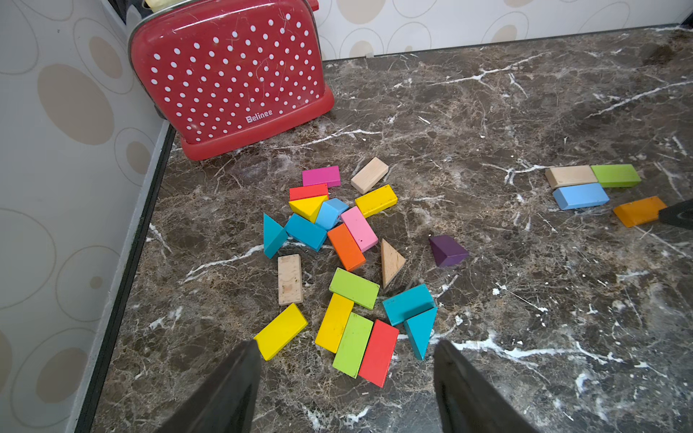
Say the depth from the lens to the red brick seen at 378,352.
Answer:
approx. 0.279 meters
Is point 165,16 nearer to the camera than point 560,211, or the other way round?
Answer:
point 165,16
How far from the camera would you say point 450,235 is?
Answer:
approx. 0.351 meters
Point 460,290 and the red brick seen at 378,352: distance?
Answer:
approx. 0.133 meters
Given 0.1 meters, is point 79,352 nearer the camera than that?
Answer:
no
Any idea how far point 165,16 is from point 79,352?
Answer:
approx. 0.431 meters
